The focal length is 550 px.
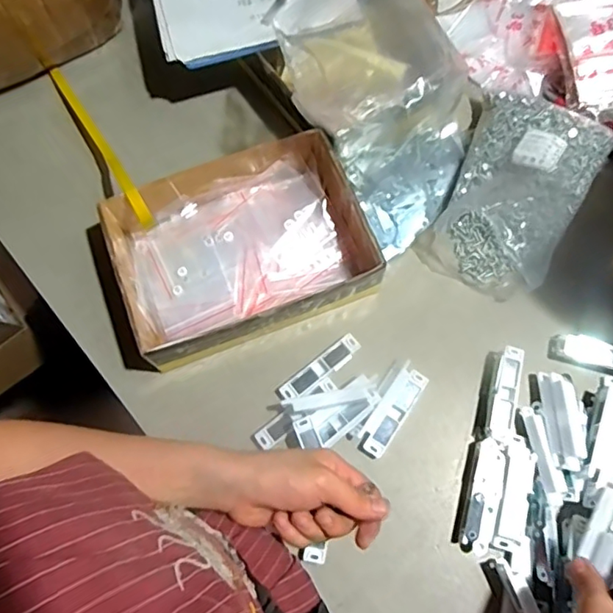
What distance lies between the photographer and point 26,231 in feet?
2.027

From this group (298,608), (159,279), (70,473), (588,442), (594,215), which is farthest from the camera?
(594,215)

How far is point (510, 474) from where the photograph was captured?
521 mm

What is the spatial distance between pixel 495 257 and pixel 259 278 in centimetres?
25.7

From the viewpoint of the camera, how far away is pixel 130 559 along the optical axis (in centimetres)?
28.1

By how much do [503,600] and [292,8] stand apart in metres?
0.637

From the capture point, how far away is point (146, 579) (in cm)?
27.6

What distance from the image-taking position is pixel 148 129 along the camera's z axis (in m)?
0.685

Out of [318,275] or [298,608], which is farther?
[318,275]

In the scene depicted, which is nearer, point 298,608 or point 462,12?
point 298,608

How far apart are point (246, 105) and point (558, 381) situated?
47.8cm

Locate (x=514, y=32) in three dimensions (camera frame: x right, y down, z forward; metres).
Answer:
(0.250, -0.329, 0.665)

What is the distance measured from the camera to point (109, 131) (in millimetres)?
682

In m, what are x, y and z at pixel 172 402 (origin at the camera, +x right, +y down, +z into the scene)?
(-0.137, 0.098, 0.565)

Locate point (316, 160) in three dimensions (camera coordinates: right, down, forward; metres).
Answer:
(0.011, -0.159, 0.601)

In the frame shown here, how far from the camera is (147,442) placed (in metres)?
0.440

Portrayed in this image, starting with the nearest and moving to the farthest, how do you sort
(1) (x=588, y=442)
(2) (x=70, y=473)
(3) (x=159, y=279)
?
(2) (x=70, y=473) → (1) (x=588, y=442) → (3) (x=159, y=279)

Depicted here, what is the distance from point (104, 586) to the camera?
255 mm

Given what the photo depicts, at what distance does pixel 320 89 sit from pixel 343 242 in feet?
0.518

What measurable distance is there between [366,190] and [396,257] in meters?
0.082

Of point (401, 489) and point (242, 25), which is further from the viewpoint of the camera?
point (242, 25)

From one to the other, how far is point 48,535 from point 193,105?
0.558 meters

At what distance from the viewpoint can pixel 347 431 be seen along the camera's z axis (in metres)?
0.538
